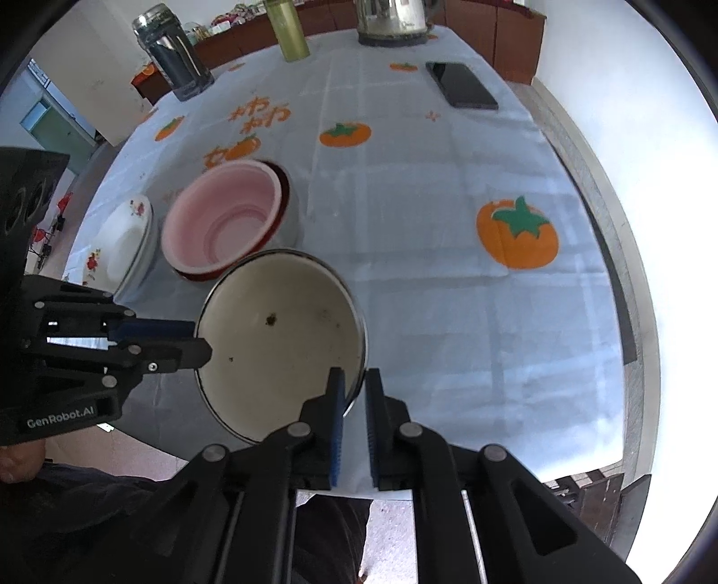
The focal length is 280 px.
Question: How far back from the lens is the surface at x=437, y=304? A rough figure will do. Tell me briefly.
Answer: The surface at x=437, y=304 lies at roughly 8 inches from the camera.

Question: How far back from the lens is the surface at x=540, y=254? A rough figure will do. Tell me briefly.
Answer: The surface at x=540, y=254 lies at roughly 8 inches from the camera.

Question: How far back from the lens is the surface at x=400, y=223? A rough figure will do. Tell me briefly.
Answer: The surface at x=400, y=223 lies at roughly 9 inches from the camera.

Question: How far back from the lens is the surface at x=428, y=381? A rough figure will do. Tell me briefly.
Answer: The surface at x=428, y=381 lies at roughly 8 inches from the camera.

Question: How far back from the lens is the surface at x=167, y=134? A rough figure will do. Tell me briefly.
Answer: The surface at x=167, y=134 lies at roughly 17 inches from the camera.

